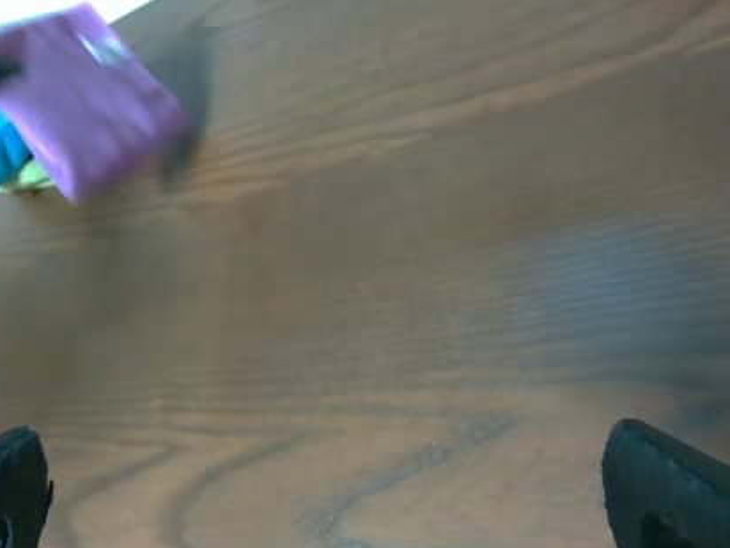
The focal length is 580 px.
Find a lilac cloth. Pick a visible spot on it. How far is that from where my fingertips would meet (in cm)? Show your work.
Where the fingertips would meet: pixel (312, 469), depth ≈ 9.5 cm
Lilac cloth: pixel (96, 116), depth ≈ 42.4 cm
Forward = object depth - fingertip depth = 42.4 - 9.5 = 32.9 cm
Right of the fingertips ≈ -16.1 cm
Down from the fingertips ≈ -14.0 cm
Total distance = √(forward² + right² + down²) = √(32.9² + (-16.1)² + (-14.0)²) = 39.2 cm
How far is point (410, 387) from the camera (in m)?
0.29
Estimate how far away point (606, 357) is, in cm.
24.9
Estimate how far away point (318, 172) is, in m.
0.39
